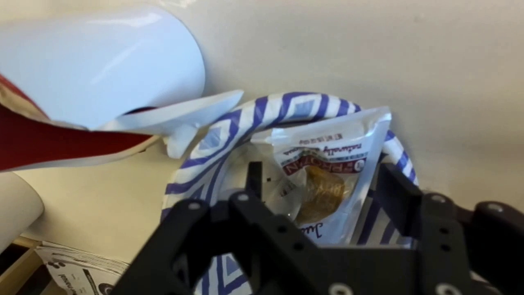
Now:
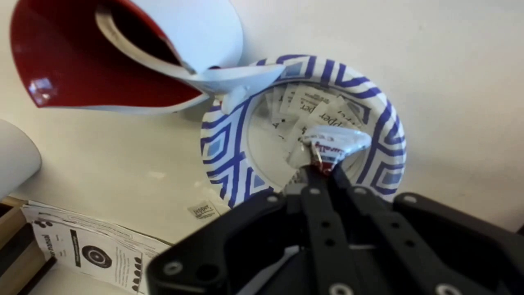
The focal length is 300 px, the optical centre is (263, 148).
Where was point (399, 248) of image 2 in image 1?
on the gripper
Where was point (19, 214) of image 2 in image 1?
[33, 255]
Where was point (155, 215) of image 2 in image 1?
hidden
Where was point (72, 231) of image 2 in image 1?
[84, 270]
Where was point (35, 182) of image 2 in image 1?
[44, 224]
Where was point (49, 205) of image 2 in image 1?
[61, 245]
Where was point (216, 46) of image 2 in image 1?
[139, 85]
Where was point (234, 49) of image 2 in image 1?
[184, 79]
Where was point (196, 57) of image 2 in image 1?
[89, 111]
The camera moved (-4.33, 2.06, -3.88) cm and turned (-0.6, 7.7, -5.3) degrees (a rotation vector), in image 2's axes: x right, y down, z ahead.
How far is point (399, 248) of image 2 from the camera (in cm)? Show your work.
In image 1: it moves with the camera, so can't triangulate
Estimated depth ~ 8.6 cm
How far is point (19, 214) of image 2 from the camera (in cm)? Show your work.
In image 1: (33, 255)
Lens distortion: small
Without the rotation = (33, 255) rotated by (0.6, -7.7, 5.3) degrees = (-48, 239)
Shift in x = -48 - 19 = -67 px
Pixels from centre = -48 - 263 = -311 px
Depth = (focal length * move right - pixels from centre * move ahead) / shift = (300 * (-4.33) - (-311) * (-3.88)) / (-67) = (-1299 - 1206.68) / (-67) = -2505.68 / (-67) = 37.4 cm
